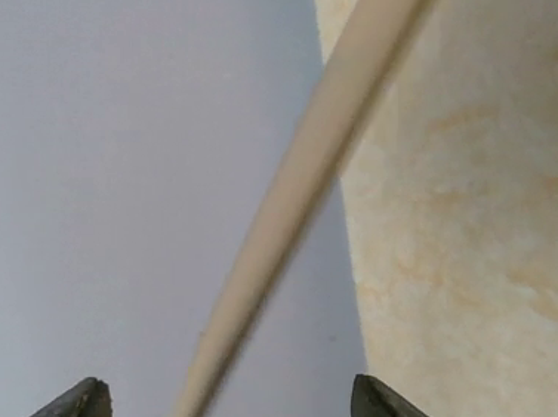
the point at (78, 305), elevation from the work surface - 9 in
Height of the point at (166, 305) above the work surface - 6 in
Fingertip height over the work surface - 10 in
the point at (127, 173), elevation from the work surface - 7 in
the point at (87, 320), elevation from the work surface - 9 in
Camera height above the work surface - 12 in
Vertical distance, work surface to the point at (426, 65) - 0 in
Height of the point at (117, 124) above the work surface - 7 in
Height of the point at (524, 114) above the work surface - 0 in
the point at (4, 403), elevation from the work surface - 12 in
